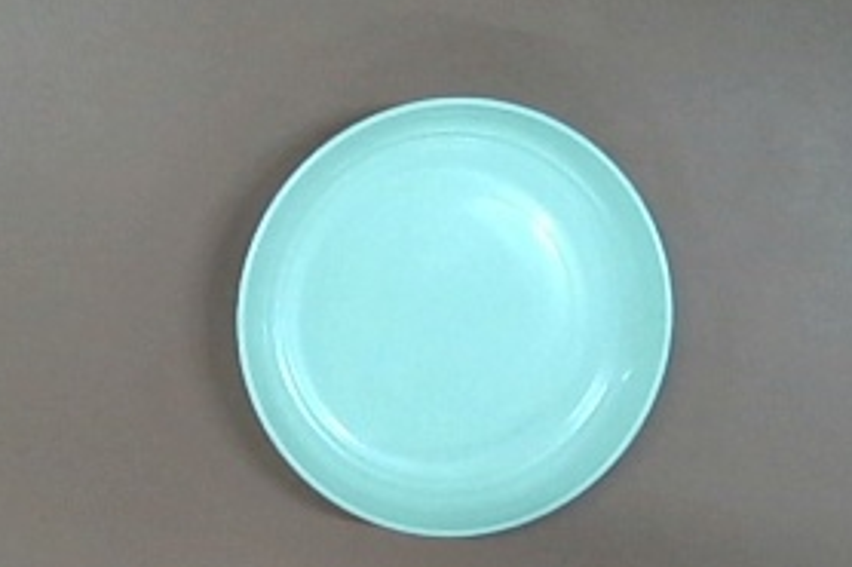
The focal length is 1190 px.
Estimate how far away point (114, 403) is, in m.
0.552
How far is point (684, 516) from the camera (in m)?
0.582
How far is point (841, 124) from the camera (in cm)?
56.0
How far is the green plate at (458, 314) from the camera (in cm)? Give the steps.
Actual span ≈ 20.0 cm
Edges: (456, 99), (456, 537)
Apparent span = 537 - 99 = 438 px
Depth = focal length × actual span / apparent span = 1190 × 20.0 / 438 = 54.3 cm
